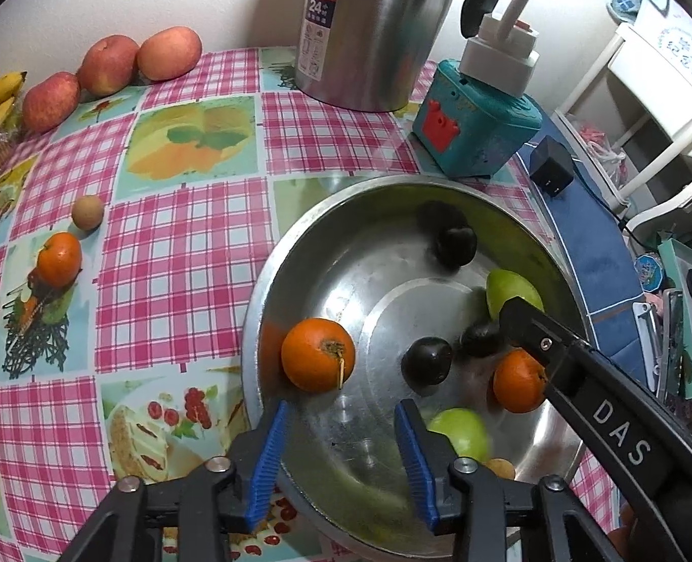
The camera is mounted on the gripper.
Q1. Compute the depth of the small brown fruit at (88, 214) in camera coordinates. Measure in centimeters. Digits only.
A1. 15.5

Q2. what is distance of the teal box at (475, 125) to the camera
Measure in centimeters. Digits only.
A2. 19.5

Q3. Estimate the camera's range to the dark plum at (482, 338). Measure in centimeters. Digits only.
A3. 16.9

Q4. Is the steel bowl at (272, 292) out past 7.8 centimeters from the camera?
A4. yes

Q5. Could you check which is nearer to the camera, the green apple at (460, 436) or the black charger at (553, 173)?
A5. green apple

